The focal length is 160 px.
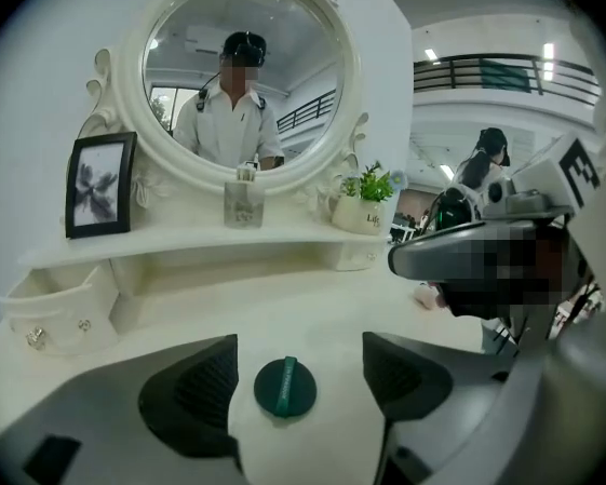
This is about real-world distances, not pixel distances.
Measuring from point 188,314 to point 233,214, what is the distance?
16.4 cm

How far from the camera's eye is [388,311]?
26.0cm

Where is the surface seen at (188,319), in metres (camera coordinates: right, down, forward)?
(-0.152, 0.100, 0.176)

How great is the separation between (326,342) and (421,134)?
14.088ft

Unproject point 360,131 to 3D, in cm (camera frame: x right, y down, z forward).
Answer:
(16.1, -31.6, 40.3)

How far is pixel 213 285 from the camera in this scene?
25.3cm

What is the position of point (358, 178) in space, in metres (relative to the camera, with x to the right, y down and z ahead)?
(0.130, -0.152, 0.365)

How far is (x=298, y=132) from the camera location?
4175 millimetres

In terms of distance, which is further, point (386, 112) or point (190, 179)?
point (386, 112)

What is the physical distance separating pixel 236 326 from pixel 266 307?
0.056 meters

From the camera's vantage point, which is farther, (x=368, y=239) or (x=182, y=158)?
(x=368, y=239)

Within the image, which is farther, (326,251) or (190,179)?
(326,251)

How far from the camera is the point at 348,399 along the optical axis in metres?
0.118

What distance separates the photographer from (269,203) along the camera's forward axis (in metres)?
0.351

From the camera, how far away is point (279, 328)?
0.196 meters

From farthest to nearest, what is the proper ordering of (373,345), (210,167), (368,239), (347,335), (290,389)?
(368,239) → (210,167) → (347,335) → (290,389) → (373,345)

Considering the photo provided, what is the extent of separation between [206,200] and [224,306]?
19.5cm

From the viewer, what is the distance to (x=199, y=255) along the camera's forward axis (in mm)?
300

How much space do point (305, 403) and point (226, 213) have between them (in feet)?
0.889

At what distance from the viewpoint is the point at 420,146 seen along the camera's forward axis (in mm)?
3165

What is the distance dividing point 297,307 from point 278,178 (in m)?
0.257

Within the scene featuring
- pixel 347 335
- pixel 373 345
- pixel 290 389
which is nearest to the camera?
pixel 373 345

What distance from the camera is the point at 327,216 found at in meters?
0.440
